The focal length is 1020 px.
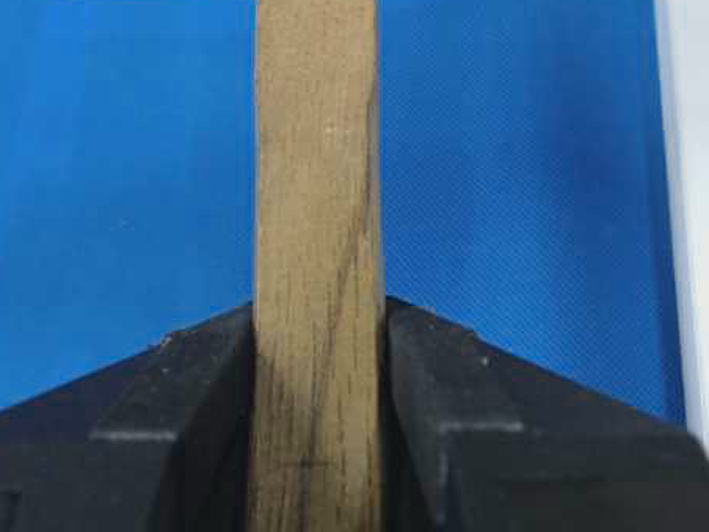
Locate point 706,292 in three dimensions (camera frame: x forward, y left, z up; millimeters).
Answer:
(232, -79, -6)

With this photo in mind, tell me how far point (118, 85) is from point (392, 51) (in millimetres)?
76

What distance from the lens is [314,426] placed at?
0.131 meters

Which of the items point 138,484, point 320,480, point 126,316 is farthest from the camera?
point 126,316

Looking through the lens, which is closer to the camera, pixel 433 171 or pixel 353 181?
pixel 353 181

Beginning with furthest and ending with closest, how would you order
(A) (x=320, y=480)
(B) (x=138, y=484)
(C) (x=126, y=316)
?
1. (C) (x=126, y=316)
2. (A) (x=320, y=480)
3. (B) (x=138, y=484)

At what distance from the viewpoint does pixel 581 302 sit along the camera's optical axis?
0.237m

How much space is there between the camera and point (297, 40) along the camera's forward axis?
0.145 meters

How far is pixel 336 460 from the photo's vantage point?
0.425 feet

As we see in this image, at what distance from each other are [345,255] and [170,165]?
5.58 inches

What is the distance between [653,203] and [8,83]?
17.8 centimetres

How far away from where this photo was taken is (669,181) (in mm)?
247

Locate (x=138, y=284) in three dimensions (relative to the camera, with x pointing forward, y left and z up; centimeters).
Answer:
(25.3, 5.4, -0.5)

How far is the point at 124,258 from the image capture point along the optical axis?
0.844 feet

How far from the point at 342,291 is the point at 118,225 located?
14.1 cm

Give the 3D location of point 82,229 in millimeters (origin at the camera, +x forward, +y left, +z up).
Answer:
(263, 71, 9)

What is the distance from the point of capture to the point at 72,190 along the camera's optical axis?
26.8 cm

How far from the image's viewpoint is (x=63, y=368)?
0.807ft

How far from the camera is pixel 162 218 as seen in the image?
261 millimetres

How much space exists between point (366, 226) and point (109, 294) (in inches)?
5.23

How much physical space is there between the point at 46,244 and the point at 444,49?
0.383 feet

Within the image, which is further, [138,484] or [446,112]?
[446,112]

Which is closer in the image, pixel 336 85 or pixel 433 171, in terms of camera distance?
pixel 336 85
